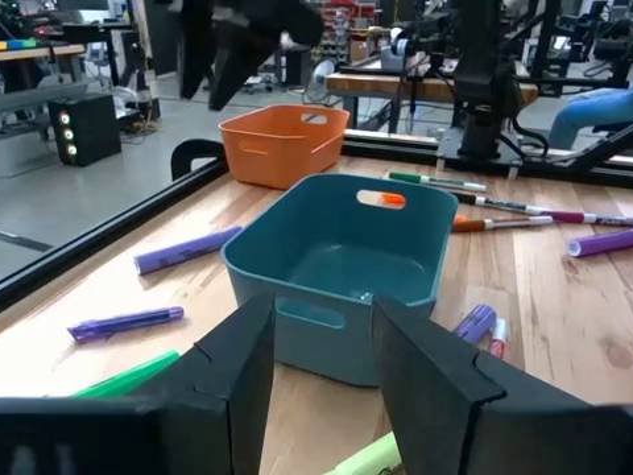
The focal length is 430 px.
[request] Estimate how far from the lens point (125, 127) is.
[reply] 4.324 meters
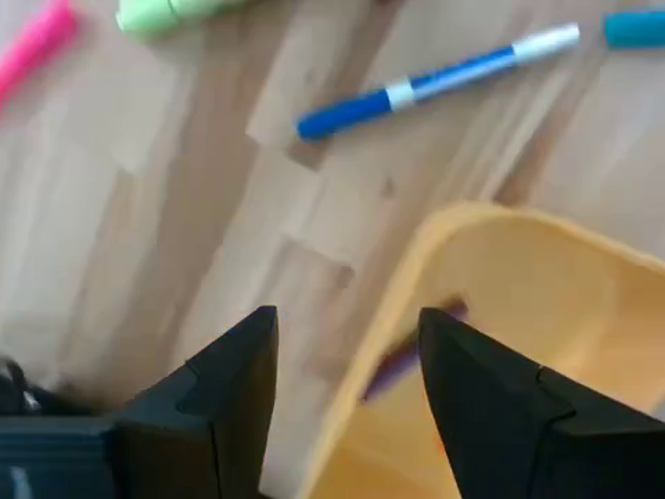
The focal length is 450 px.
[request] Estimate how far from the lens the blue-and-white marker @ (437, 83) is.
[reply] 0.217 meters
